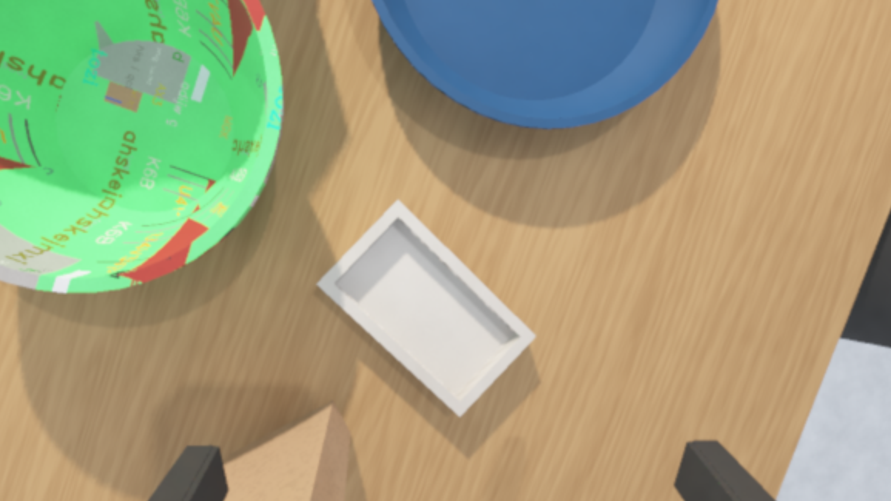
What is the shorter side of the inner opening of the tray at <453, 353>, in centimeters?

3.5cm.

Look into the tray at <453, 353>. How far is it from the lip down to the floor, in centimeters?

0.8cm.

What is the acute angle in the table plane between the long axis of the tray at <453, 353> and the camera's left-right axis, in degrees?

44 deg.

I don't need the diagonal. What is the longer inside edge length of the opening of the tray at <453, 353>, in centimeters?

6.6cm.

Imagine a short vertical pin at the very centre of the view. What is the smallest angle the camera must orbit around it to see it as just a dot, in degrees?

10 deg.

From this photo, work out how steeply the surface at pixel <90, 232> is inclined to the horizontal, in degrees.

57 deg.

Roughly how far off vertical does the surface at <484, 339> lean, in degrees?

90 deg.

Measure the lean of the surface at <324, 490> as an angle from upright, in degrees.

0 deg.

